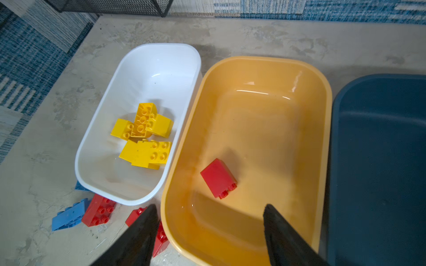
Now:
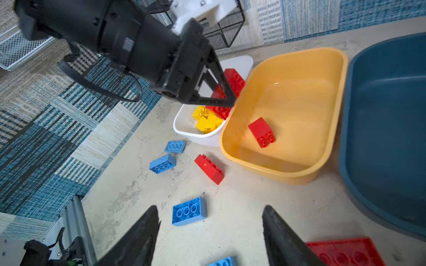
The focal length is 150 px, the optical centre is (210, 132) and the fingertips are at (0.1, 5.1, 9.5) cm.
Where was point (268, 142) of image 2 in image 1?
[229, 189]
